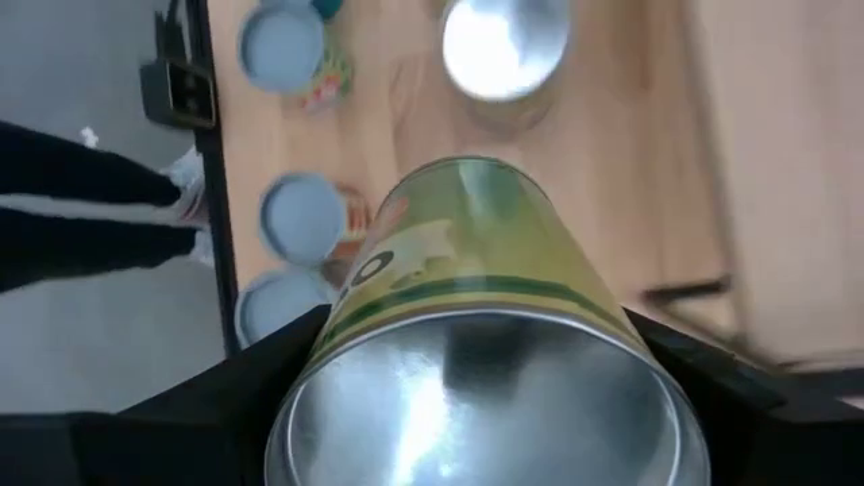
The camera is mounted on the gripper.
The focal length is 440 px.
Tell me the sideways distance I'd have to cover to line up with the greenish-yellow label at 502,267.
right: 2 mm
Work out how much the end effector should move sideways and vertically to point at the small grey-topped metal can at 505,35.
right: 30 mm, then up: 79 mm
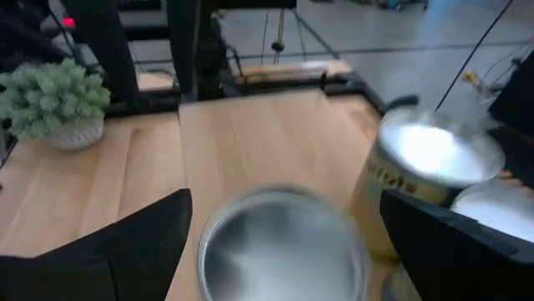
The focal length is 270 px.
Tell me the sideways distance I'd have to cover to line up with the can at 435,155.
right: 90 mm
